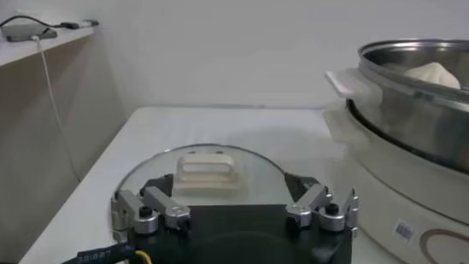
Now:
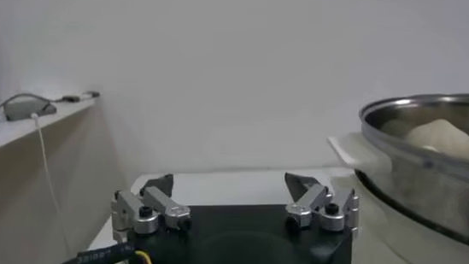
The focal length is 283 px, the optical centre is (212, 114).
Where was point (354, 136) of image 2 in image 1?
[350, 71]
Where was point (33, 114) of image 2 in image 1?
[34, 37]
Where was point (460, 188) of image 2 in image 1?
[440, 114]
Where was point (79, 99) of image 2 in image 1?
[78, 26]
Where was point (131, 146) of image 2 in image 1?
[130, 78]
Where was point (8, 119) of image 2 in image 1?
[8, 39]
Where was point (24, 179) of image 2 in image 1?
[24, 106]
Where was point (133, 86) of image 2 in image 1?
[133, 17]
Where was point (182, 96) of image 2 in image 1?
[183, 30]
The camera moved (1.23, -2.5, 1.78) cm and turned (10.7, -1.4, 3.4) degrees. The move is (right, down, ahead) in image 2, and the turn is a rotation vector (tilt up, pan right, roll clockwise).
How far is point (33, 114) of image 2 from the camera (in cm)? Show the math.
Same point in image 1: (34, 37)
Lens distortion: small
Corrected for the turn = (34, 37) rotated by (-10.7, 1.4, -3.4) degrees = (46, 102)
Shift in x = 46 - 33 = 13 px
Pixels from centre = 46 - 212 = -166 px
Depth = (focal length · move right - pixels from centre · move ahead) / shift = (283 · 1.23 - (-166) · 1.78) / 13 = (348.09 - (-295.48)) / 13 = 643.57 / 13 = 49.5 cm
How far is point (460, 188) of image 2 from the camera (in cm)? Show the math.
Same point in image 1: (440, 114)
Lens distortion: small
Corrected for the turn = (440, 114) rotated by (-10.7, 1.4, -3.4) degrees = (456, 154)
Shift in y = 154 - 188 = -34 px
Pixels from centre = 154 - 114 = 40 px
Depth = (focal length · move down - pixels from centre · move ahead) / shift = (283 · (-2.5) - 40 · 1.78) / (-34) = (-707.5 - 71.2) / (-34) = -778.7 / (-34) = 22.9 cm
